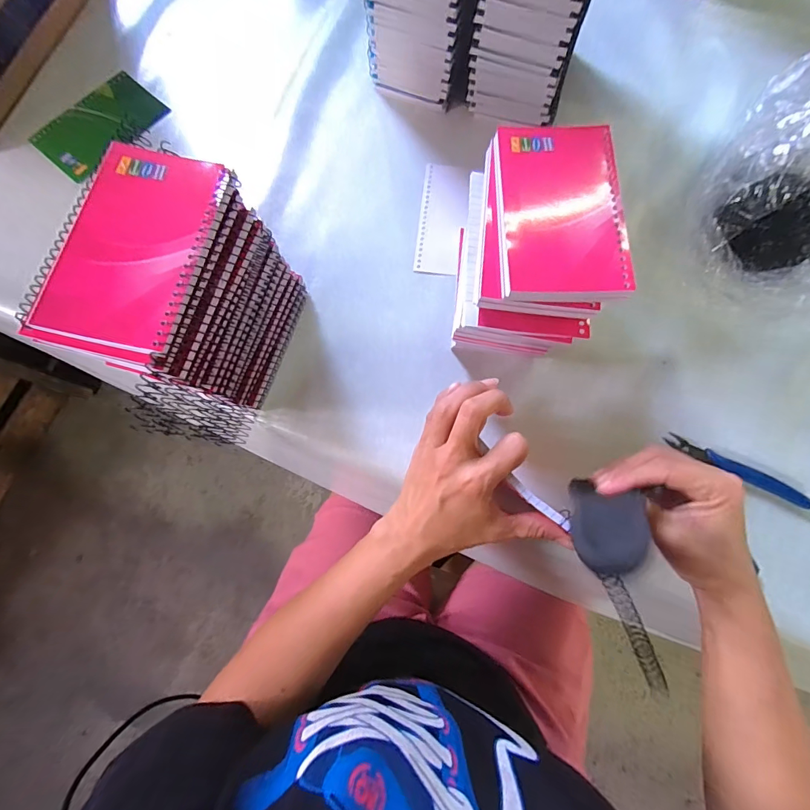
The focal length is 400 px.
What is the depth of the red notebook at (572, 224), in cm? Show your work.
Opposite edges: (563, 126), (563, 302)
Real span ~ 11.9 cm
Span in pixels = 302 - 126 = 176 px
Distance from the camera = focal length * real span / span in pixels = 400 * 11.9 / 176 = 27.0 cm
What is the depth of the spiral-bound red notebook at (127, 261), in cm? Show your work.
Opposite edges: (165, 152), (89, 344)
Real span ~ 12.6 cm
Span in pixels = sqrt((165 - 89)**2 + (344 - 152)**2) = 206 px
Distance from the camera = focal length * real span / span in pixels = 400 * 12.6 / 206 = 24.5 cm
